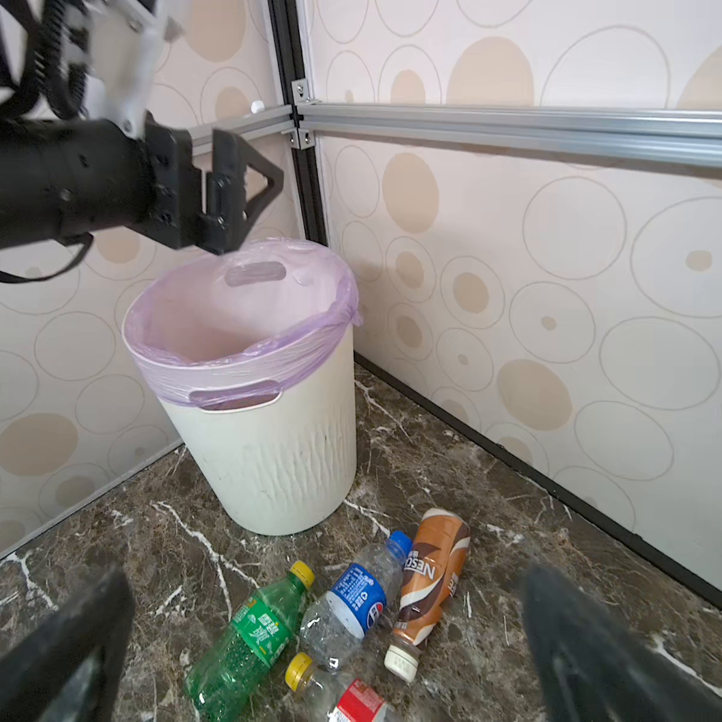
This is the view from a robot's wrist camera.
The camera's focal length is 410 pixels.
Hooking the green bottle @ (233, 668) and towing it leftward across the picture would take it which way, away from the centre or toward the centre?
away from the centre
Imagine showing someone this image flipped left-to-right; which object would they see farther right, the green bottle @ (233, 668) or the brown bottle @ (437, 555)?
the green bottle
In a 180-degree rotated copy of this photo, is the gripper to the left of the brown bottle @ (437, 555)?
no
